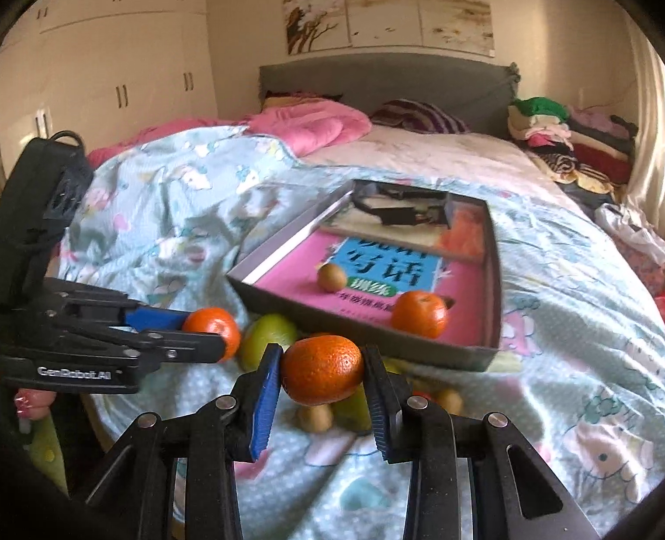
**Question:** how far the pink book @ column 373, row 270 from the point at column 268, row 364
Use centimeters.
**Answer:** 19.1 cm.

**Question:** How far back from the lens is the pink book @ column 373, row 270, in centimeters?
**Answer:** 27.2 cm.

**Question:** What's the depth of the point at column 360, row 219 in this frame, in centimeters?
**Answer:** 35.3 cm.

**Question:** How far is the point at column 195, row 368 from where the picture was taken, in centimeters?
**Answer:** 17.1 cm.

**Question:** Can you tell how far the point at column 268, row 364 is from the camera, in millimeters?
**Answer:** 96 mm.

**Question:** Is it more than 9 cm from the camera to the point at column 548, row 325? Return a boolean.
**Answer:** True

